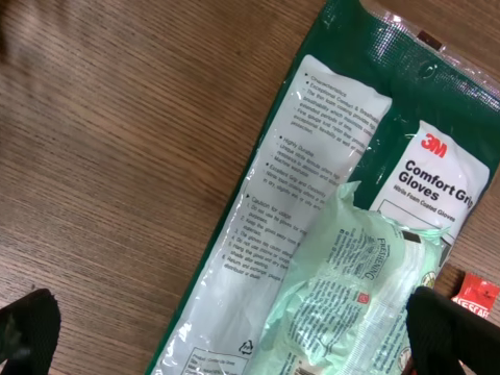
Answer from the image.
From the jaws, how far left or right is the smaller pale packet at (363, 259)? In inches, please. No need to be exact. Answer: right: 2
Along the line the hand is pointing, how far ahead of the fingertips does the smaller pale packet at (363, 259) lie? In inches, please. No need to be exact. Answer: 2
